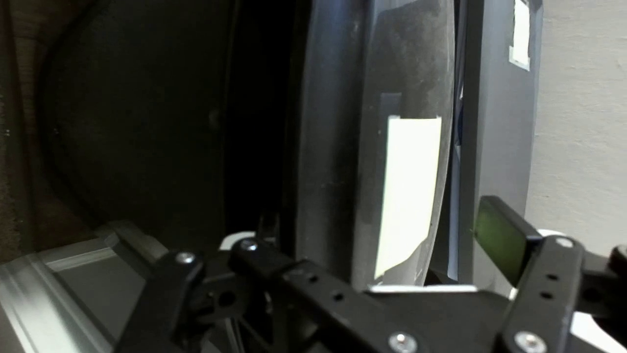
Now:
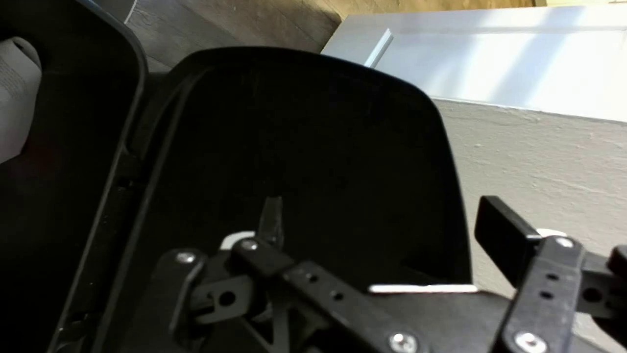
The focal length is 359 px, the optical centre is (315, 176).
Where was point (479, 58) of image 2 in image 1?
out of view
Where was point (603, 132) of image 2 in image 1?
out of view
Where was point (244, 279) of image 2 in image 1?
on the gripper
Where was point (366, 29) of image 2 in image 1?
out of view
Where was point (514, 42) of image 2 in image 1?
out of view
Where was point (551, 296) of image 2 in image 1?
on the gripper
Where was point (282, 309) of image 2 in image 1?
on the gripper
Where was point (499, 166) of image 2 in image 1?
out of view
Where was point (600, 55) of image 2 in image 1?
out of view
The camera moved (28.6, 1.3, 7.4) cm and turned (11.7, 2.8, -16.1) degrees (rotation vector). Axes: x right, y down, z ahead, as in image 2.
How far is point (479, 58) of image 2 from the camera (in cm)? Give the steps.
Match in image 1: out of view, so can't triangulate
Estimated depth ≈ 86.2 cm
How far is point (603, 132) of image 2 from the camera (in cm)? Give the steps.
Match in image 1: out of view, so can't triangulate
Estimated depth ≈ 40.5 cm
